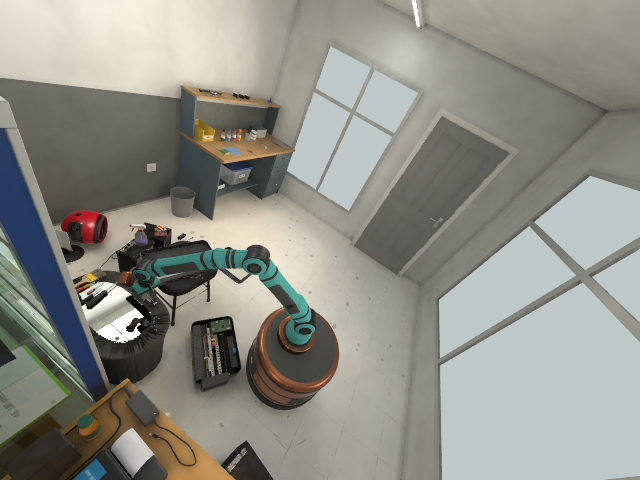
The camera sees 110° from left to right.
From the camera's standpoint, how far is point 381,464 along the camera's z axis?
62.64 inches

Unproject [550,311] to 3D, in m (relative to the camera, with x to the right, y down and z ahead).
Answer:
(1.369, 0.425, 1.336)

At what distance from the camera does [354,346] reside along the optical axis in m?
2.214

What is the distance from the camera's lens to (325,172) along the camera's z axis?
333.4cm

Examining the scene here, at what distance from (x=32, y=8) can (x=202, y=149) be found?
46.53 inches

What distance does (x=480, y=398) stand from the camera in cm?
139.5

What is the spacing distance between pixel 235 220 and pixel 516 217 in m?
3.126

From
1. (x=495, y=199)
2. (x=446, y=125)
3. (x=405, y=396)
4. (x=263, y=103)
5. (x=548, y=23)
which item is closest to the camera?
(x=548, y=23)

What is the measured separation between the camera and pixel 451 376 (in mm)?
1725

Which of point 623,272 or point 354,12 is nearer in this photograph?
point 623,272

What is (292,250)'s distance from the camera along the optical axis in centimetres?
289.3

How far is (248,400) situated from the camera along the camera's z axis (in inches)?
61.07

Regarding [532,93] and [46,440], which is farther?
[532,93]

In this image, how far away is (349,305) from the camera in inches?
101.98

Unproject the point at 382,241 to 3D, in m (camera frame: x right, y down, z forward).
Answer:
(0.924, 0.022, 3.327)

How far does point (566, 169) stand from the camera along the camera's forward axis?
203.5cm

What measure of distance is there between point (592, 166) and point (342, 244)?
2.558 m

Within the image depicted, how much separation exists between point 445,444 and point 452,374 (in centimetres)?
46.3

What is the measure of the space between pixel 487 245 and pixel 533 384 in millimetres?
1613

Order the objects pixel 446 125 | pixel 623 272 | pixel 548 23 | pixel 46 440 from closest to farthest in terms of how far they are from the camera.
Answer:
pixel 46 440
pixel 623 272
pixel 548 23
pixel 446 125

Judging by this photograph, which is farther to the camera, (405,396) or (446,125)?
(446,125)

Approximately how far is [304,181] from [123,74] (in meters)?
2.262

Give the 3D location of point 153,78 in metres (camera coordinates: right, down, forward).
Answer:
(-1.394, -1.352, 1.883)
